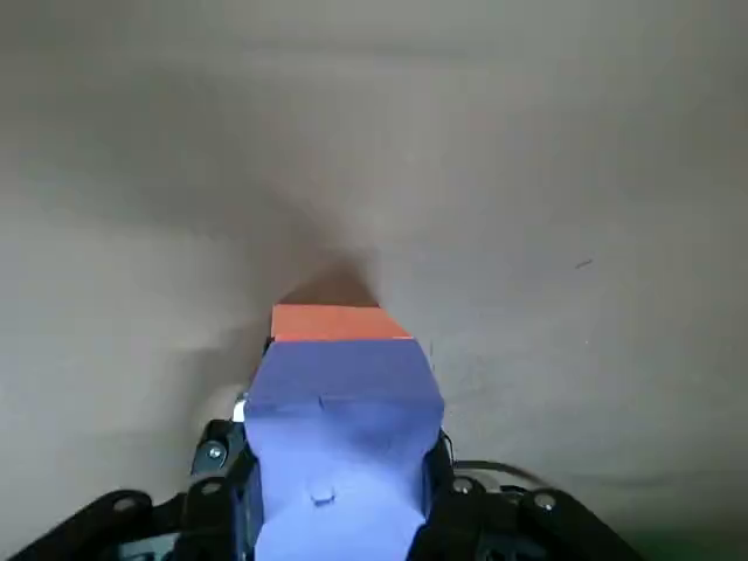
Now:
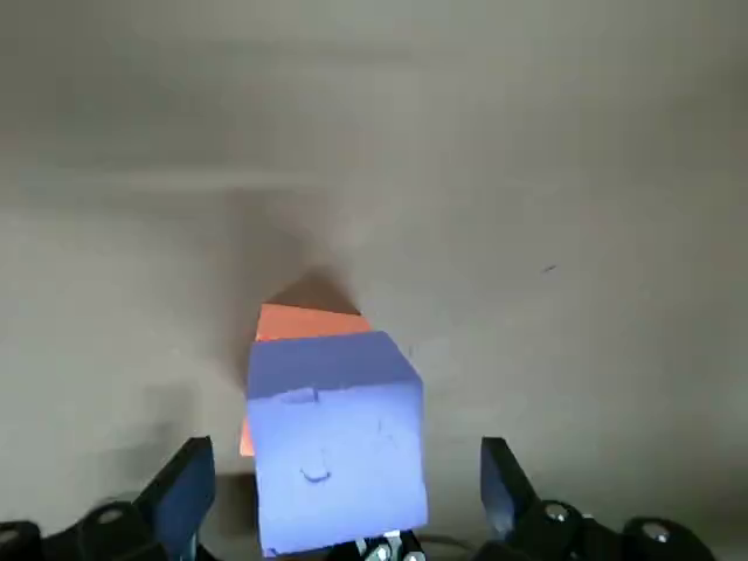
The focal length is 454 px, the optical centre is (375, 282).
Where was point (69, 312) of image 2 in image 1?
[86, 304]
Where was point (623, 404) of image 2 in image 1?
[661, 412]
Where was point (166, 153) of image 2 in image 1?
[183, 141]
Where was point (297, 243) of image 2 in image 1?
[317, 236]
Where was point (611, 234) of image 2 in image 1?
[654, 230]
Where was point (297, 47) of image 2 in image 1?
[319, 28]
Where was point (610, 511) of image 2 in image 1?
[643, 523]
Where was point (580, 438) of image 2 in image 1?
[613, 446]
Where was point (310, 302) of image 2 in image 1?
[330, 297]
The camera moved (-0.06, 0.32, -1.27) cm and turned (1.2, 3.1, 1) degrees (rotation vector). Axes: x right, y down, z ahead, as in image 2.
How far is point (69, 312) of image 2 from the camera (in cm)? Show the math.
In image 1: (86, 304)
Lens distortion: small
Corrected for the turn = (86, 304) rotated by (-1.2, -3.1, -1) degrees = (50, 320)
Disparity in x = 50 - 69 = -19 px
Pixels from centre = 50 - 375 = -325 px
Depth = (focal length * move right - pixels from centre * move ahead) / disparity = (454 * (-0.06) - (-325) * (-1.27)) / (-19) = (-27.24 - 412.75) / (-19) = -439.99 / (-19) = 23.2 cm
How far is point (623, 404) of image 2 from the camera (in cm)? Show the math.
In image 1: (661, 412)
Lens distortion: small
Corrected for the turn = (661, 412) rotated by (-1.2, -3.1, -1) degrees = (632, 413)
Disparity in x = 632 - 623 = 9 px, too small to triangulate
Depth by eye: about 32.2 cm
